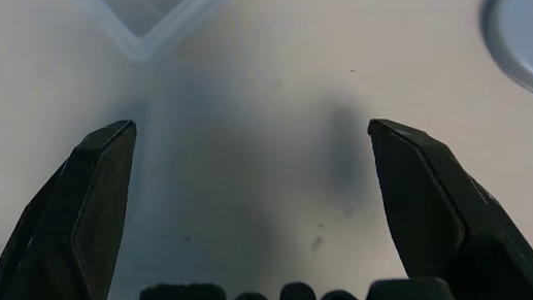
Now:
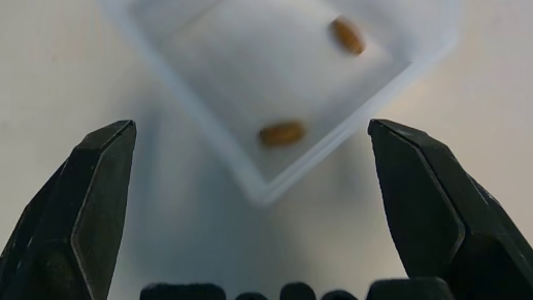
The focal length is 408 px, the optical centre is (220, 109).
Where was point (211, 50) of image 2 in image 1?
out of view
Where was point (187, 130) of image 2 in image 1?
[65, 6]
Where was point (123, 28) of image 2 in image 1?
out of view
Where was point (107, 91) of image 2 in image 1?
out of view
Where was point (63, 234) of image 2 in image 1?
on the gripper
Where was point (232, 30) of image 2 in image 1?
out of view
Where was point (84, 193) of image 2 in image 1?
on the gripper
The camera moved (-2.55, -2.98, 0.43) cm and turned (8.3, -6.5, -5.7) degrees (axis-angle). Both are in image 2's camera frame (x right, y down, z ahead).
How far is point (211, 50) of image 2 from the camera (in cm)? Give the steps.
In image 1: out of view, so can't triangulate
Depth ≈ 18.0 cm
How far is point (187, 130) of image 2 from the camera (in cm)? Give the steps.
In image 1: (65, 6)
Lens distortion: small
Corrected for the turn = (65, 6) rotated by (-8.3, 6.5, 5.7) degrees = (127, 58)
Shift in y = 58 - 130 = -72 px
Pixels from centre = 58 - 109 = -51 px
Depth = (focal length × move down - pixels from centre × move ahead) / shift = (408 × (-2.98) - (-51) × 0.43) / (-72) = (-1215.84 - (-21.93)) / (-72) = -1193.91 / (-72) = 16.6 cm
